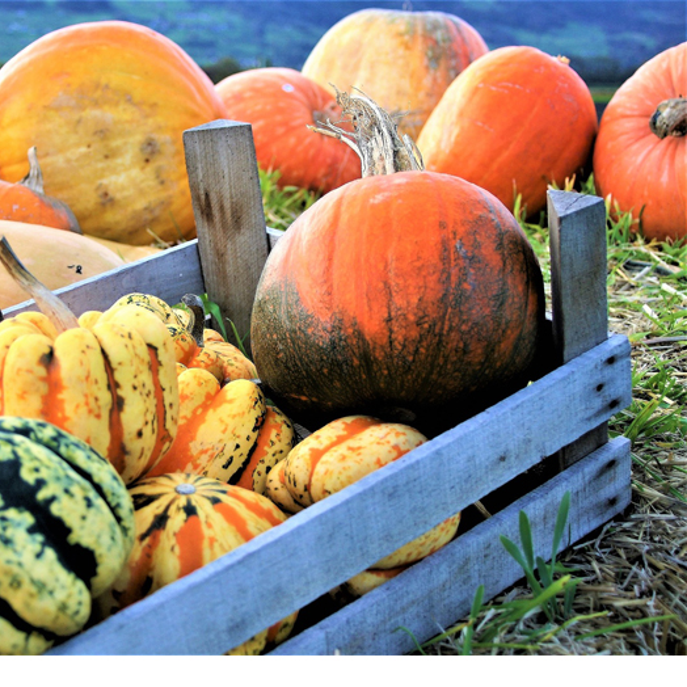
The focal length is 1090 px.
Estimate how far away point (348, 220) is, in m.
0.71
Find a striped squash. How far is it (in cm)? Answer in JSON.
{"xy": [0, 538], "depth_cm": 54.0}
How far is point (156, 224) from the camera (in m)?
1.24
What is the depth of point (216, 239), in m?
0.93
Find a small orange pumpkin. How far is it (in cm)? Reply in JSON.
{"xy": [16, 201], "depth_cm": 112.0}
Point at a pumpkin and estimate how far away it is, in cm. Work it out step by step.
Pixel: (397, 302)
Endpoints: (256, 349), (534, 255)
Apparent span = √((534 - 256)² + (349 - 255)²) = 293 px
True span ≈ 18.8 cm
Distance from the camera = focal length · true span / apparent span = 1090 · 18.8 / 293 = 69.9 cm
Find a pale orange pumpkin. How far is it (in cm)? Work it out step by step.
Pixel: (104, 126)
Endpoints: (15, 55), (193, 215)
Apparent span = √((193 - 15)² + (215 - 55)²) = 239 px
True span ≈ 26.5 cm
Distance from the camera = focal length · true span / apparent span = 1090 · 26.5 / 239 = 120.9 cm
